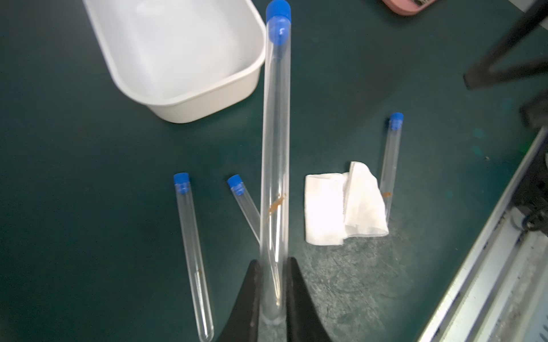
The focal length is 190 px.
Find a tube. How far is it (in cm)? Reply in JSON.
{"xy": [274, 179], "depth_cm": 9.1}
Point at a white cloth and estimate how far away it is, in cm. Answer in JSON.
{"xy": [343, 198], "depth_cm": 23.9}
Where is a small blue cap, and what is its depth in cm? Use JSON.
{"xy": [396, 118], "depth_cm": 26.7}
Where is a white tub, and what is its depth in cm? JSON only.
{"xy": [183, 50], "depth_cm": 27.3}
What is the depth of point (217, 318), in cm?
19.5
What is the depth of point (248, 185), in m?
0.23
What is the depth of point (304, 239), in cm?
22.4
